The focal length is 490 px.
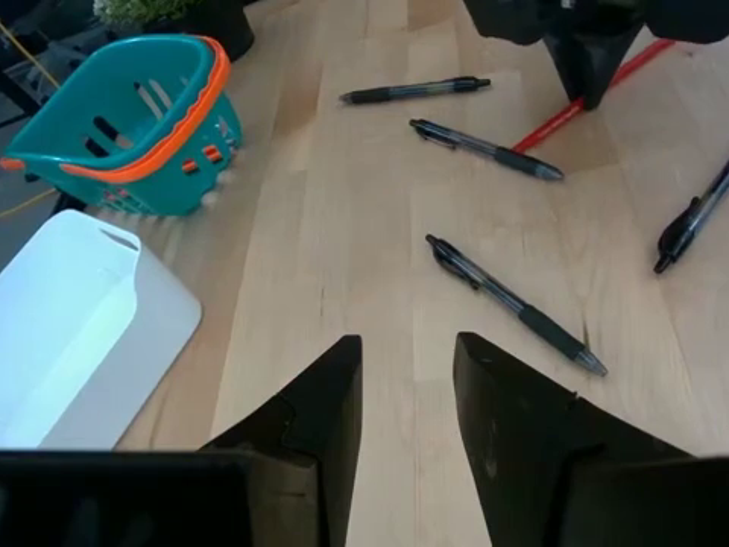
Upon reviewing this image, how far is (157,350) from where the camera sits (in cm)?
35.5

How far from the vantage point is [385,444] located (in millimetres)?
277

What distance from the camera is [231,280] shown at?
39.7 centimetres

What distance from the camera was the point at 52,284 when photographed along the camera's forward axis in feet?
1.33

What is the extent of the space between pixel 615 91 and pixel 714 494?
38.1cm

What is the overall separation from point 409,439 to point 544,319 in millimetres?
100

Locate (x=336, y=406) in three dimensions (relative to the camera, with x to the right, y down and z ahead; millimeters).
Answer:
(-4, 20, 75)

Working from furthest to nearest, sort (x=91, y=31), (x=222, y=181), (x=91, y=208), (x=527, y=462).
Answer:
(x=91, y=31)
(x=91, y=208)
(x=222, y=181)
(x=527, y=462)

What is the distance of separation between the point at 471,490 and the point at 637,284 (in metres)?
0.14

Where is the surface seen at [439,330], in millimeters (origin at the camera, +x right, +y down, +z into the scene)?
(46, 35, 303)

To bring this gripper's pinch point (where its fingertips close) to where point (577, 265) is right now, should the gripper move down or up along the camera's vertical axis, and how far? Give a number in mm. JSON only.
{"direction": "up", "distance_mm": 25}

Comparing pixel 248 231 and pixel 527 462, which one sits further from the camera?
pixel 248 231

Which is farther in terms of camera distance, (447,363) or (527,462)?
(447,363)

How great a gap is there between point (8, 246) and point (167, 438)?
2.74 metres

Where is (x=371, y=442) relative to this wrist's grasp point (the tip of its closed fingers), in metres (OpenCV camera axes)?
(-0.005, 0.076, 0.171)

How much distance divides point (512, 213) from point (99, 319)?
35.9cm

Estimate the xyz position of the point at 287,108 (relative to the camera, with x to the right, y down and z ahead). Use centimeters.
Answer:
(-7.9, -16.8, 50.3)

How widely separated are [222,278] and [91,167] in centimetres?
13.6

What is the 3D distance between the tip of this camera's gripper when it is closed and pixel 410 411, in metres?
0.18

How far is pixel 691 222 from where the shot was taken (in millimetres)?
274

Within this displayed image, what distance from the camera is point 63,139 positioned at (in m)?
0.53

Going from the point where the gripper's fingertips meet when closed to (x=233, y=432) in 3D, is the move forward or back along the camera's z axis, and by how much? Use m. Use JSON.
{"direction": "back", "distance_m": 0.045}

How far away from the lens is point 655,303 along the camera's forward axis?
0.867ft

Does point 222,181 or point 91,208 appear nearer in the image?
point 222,181

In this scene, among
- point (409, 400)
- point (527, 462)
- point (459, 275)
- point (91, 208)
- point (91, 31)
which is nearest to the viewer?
point (527, 462)

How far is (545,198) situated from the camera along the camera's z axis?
327 mm

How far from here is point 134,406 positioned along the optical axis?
1.156 feet
